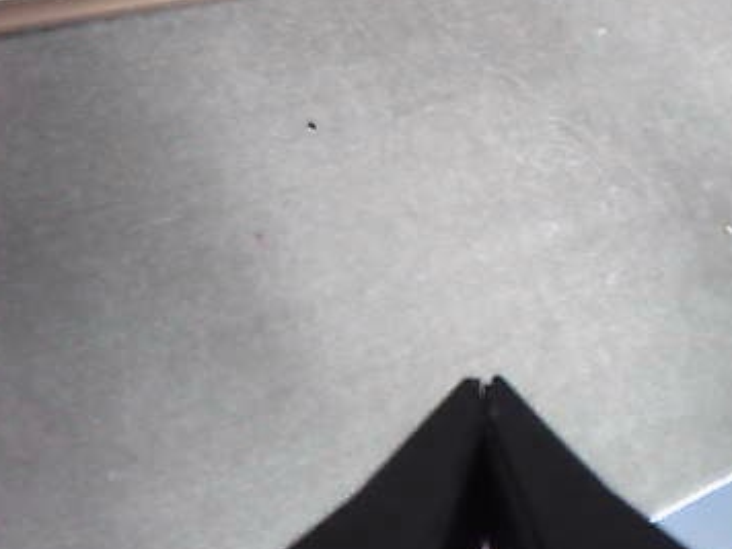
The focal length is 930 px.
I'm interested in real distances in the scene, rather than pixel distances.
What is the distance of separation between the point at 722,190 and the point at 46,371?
0.903ft

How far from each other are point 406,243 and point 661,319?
0.11 meters

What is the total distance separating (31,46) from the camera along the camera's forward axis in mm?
339

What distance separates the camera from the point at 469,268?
0.35 meters

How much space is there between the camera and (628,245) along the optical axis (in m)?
0.37

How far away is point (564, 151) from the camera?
1.242ft

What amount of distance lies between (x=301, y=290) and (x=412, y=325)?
42 mm

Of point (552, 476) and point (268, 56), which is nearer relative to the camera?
point (552, 476)

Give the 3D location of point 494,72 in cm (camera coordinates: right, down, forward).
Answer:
(5.3, -8.4, 38.2)

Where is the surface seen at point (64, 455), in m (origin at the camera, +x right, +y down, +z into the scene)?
(-0.090, 0.055, 0.303)

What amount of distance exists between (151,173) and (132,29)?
0.06m

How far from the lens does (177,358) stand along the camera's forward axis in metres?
0.32

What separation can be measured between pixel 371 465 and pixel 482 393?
0.672 ft

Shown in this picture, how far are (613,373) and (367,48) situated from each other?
0.528 ft

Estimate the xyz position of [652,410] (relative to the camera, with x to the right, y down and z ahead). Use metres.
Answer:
(0.110, 0.053, 0.354)

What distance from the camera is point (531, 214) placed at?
36.6 cm

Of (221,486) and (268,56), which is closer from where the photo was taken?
(221,486)

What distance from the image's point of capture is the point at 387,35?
0.38 metres

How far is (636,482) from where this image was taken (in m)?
0.34

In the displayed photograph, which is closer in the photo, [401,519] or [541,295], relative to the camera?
[401,519]

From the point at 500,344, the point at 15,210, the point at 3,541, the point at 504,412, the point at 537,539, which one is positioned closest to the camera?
the point at 537,539

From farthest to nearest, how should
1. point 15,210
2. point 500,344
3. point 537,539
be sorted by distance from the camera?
1. point 500,344
2. point 15,210
3. point 537,539

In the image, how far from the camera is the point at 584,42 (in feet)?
1.31
